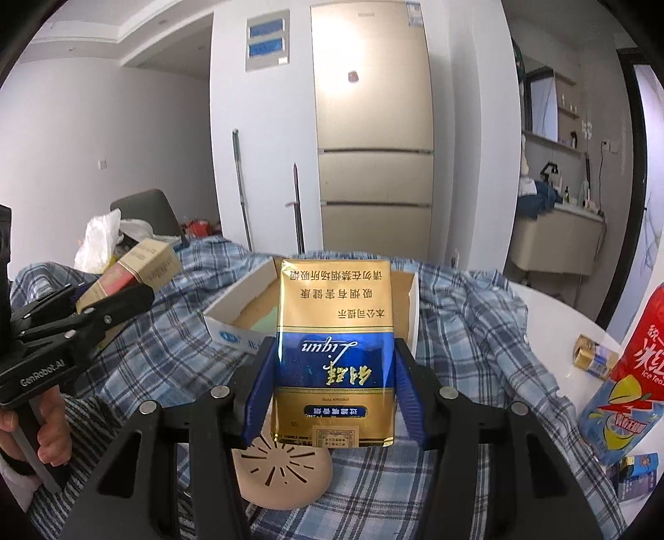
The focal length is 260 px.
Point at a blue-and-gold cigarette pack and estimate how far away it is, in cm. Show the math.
Position in the image: (334, 353)
Endpoints: (277, 353), (393, 354)
Size in pixels = √((393 − 277)² + (354 − 353)²) = 116 px
Actual size ≈ 5.0 cm
Distance = focal length × actual size / size in pixels = 260 × 5.0 / 116 = 11.2 cm
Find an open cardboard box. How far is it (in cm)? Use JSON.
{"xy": [248, 299], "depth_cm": 37.0}
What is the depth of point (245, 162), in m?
1.621
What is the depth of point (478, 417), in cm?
6.3
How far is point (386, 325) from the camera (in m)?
0.108
